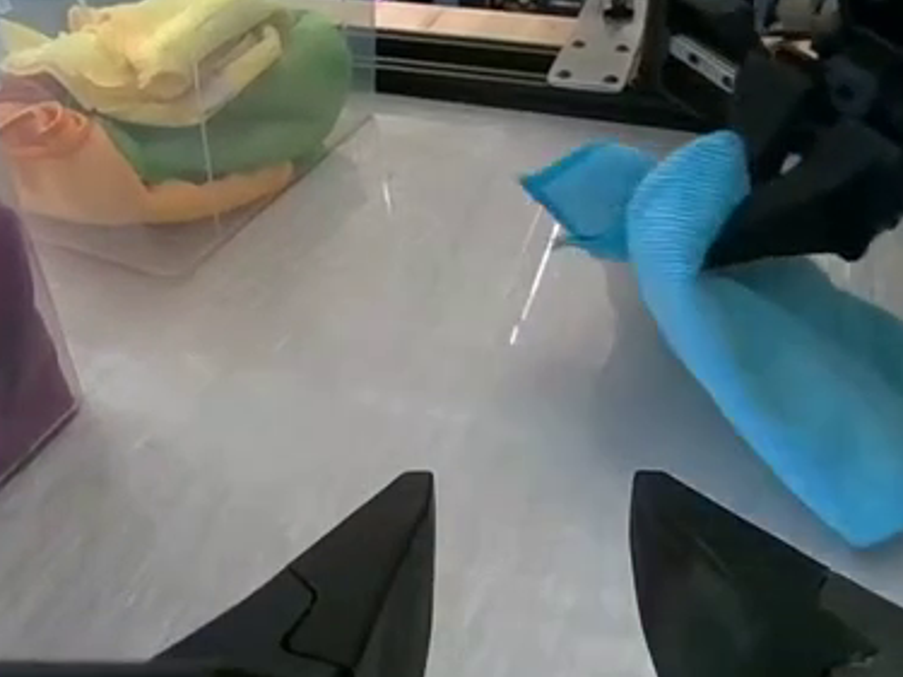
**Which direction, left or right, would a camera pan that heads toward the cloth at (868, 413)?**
right

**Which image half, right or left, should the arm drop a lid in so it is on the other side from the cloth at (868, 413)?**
left

